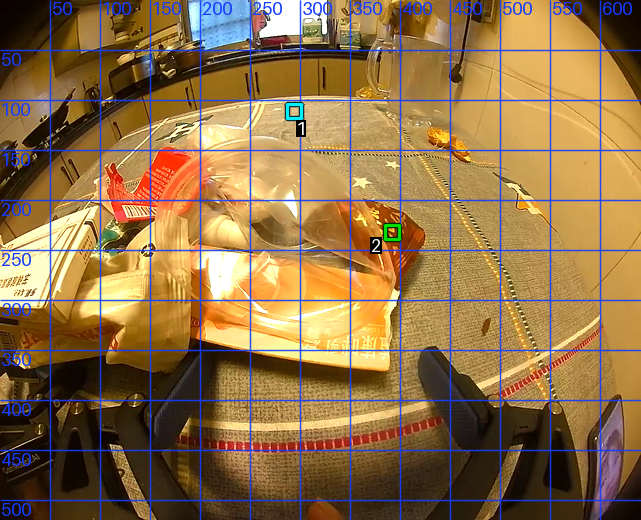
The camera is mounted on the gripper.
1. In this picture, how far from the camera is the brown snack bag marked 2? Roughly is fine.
0.12 m
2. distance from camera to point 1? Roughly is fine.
0.32 m
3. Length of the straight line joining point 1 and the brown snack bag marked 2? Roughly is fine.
0.32 m
